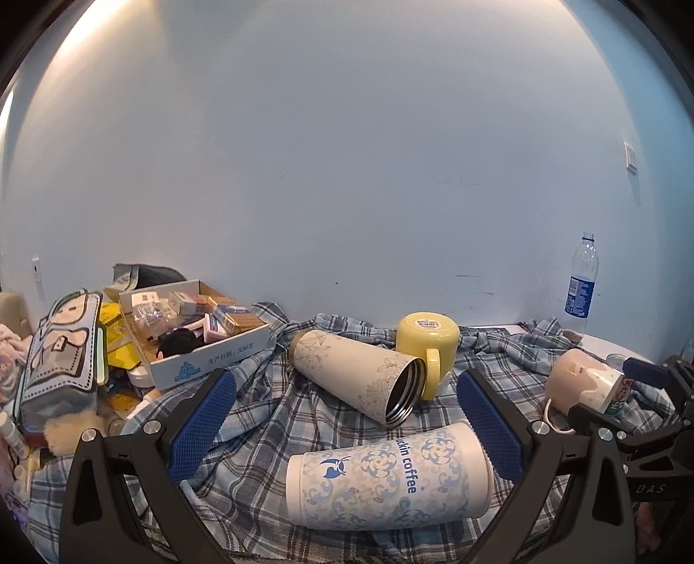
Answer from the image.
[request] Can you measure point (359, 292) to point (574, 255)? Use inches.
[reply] Around 18.5 inches.
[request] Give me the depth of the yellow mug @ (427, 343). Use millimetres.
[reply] Around 302 millimetres.
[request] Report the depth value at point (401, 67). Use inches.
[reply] Roughly 15.0 inches from the viewpoint.
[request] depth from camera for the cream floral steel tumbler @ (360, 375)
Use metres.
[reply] 0.265 metres.
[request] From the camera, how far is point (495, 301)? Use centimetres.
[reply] About 52.1 centimetres.
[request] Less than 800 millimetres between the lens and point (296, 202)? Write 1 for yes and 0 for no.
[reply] 1
